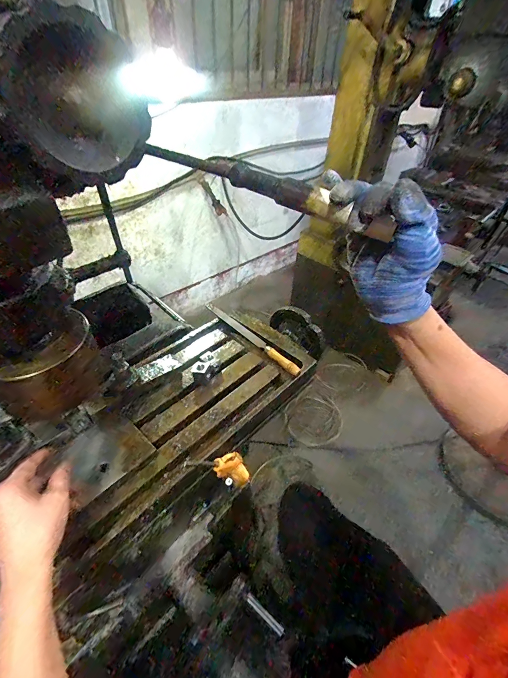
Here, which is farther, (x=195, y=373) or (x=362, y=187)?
(x=195, y=373)

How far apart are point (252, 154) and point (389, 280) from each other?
2.092 m

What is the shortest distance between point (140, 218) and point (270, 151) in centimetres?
96.9

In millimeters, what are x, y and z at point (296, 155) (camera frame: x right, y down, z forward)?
(270, -1161, 2047)

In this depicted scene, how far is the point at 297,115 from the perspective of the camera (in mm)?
1792

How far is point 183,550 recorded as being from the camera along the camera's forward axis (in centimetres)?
53.6

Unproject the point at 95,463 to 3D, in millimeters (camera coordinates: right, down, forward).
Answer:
(-219, 171, 445)

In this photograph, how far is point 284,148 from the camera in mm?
2004

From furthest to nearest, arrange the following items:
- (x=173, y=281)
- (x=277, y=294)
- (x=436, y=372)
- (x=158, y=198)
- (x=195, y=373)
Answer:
(x=277, y=294)
(x=173, y=281)
(x=158, y=198)
(x=195, y=373)
(x=436, y=372)

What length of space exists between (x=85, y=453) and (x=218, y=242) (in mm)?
1726

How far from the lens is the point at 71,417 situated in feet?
1.546

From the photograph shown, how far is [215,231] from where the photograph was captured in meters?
1.949

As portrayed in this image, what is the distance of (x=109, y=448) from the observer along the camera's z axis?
463 millimetres

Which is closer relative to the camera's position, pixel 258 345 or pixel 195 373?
pixel 195 373

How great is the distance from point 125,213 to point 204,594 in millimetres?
1557

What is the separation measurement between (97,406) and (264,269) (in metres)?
2.281

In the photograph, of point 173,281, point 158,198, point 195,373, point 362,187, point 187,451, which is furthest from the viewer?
point 173,281

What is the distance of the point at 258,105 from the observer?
1.755 meters

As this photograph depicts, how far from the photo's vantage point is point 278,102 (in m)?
1.743

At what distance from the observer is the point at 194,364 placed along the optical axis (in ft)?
1.893

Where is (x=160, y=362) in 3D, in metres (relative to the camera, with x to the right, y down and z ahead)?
(-0.162, 0.041, 0.562)

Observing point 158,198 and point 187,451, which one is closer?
point 187,451

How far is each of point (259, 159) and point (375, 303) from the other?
2.090m
